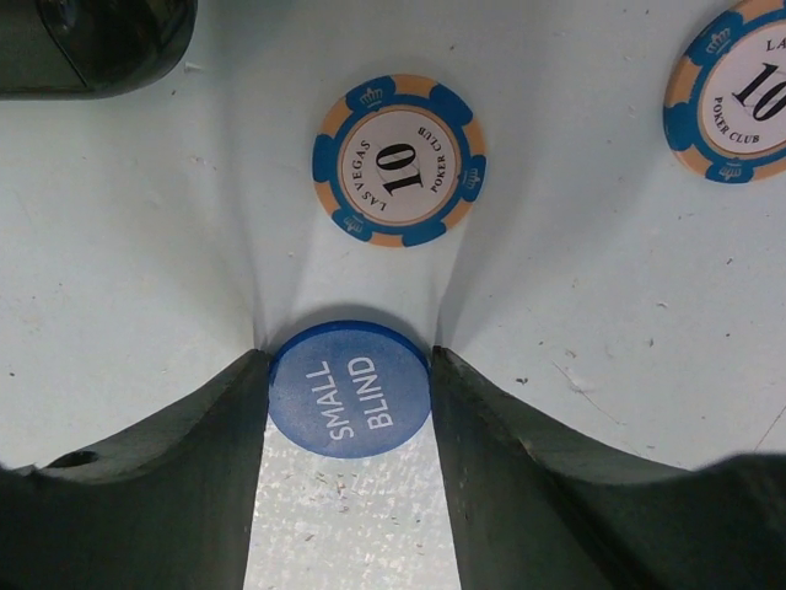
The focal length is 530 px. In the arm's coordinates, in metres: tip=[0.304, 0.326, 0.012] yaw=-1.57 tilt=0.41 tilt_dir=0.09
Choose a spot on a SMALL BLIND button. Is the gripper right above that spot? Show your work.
SMALL BLIND button: pixel (350, 389)
Going straight down, the gripper lands at: (347, 357)
Offset right in the picture ≈ 0.001 m
Offset up in the picture ≈ -0.010 m
Picture right, in the arm's axes = (cos(yaw), sin(yaw)) = (cos(-1.57), sin(-1.57)) = (0.001, -1.000)
Picture up, in the arm's axes = (-sin(yaw), cos(yaw)) = (1.000, 0.001)
Move = offset right * picture right + offset up * picture up = 0.001 * (0.001, -1.000) + (-0.010) * (1.000, 0.001) = (-0.010, -0.001) m
Goal = tip + move = (0.304, 0.326) + (-0.010, -0.001) = (0.294, 0.325) m
Length of the move = sqrt((-0.010)^2 + (-0.001)^2) = 0.010 m
Lined up (within 0.02 m)? 0.010 < 0.02, so yes
